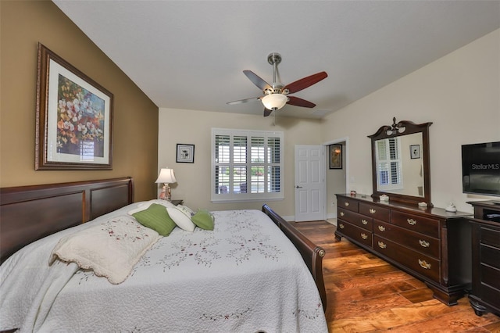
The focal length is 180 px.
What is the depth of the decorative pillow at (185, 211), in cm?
220.3
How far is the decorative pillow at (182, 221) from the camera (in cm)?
194.1
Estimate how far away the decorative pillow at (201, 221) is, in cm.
201.0
